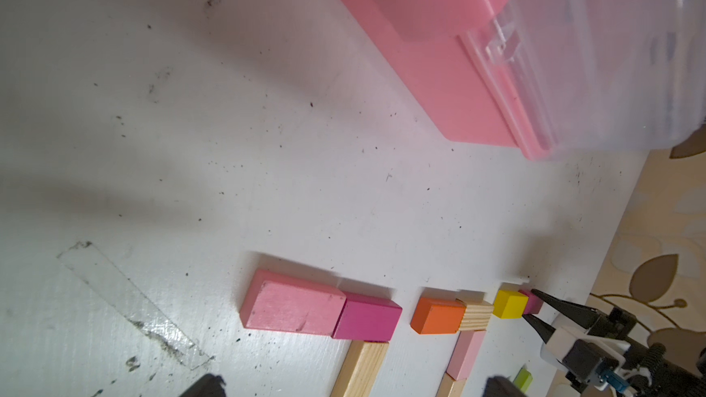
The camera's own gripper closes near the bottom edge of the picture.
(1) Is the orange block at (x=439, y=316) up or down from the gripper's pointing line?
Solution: down
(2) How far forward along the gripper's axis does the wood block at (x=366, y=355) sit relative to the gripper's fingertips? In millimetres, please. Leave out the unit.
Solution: 88
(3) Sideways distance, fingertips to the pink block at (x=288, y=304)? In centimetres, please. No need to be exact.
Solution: left by 4
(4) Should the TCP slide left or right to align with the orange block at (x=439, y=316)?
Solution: right
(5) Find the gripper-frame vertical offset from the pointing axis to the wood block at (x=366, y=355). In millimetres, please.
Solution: down by 86
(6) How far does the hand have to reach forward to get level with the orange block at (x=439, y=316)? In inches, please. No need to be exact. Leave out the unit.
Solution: 5
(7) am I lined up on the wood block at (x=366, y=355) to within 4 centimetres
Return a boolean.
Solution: false
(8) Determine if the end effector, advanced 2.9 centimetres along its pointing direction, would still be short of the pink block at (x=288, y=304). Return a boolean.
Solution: true
